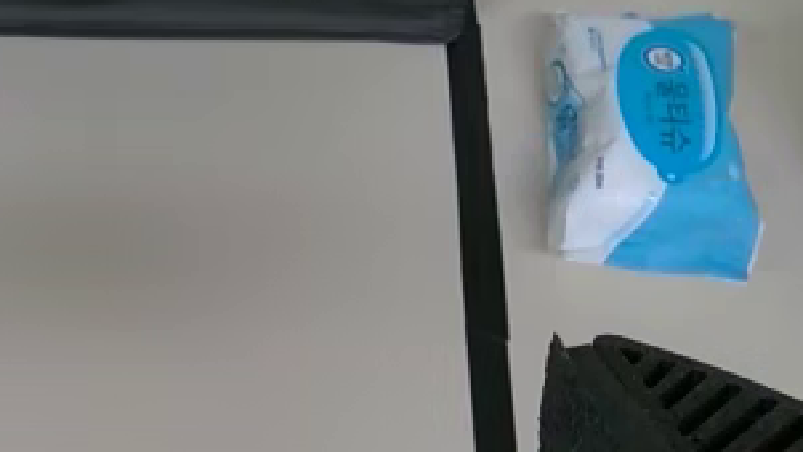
Q: Which vertical edge of the picture, right or left, is nearest to the wipes pack?
A: Right.
Q: If the image were cropped to keep only x < width / 2, would the wipes pack be cut out?
A: Yes.
